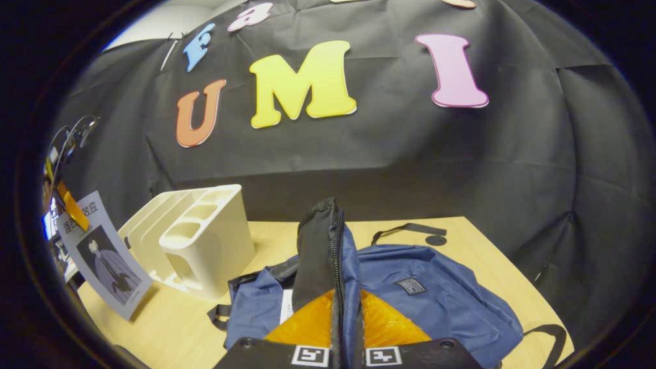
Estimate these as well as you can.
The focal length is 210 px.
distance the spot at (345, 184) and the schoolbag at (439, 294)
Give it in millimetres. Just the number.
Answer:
449
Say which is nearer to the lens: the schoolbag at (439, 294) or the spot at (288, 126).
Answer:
schoolbag at (439, 294)
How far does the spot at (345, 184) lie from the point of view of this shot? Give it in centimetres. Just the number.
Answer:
63.9
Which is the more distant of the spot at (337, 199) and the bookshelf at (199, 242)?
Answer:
spot at (337, 199)
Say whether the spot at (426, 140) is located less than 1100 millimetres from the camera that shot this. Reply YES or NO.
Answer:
YES.
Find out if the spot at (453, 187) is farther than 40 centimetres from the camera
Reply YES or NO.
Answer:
YES.
